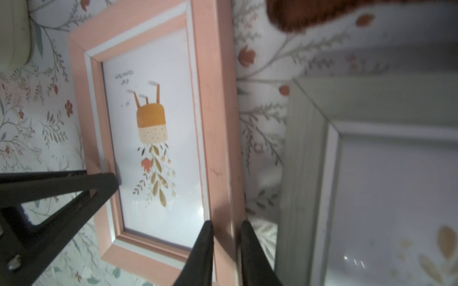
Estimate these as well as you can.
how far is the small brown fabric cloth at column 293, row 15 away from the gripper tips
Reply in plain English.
The small brown fabric cloth at column 293, row 15 is located 120 millimeters from the end effector's fingertips.
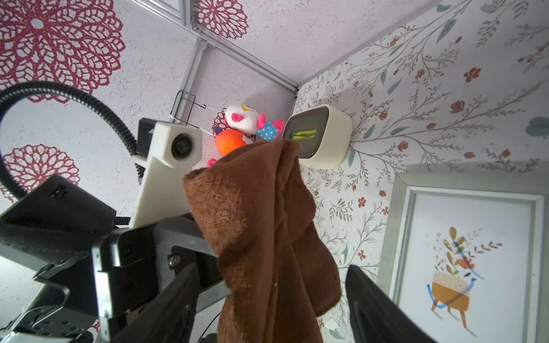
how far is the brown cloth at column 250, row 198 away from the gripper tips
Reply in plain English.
The brown cloth at column 250, row 198 is located 38 millimeters from the end effector's fingertips.
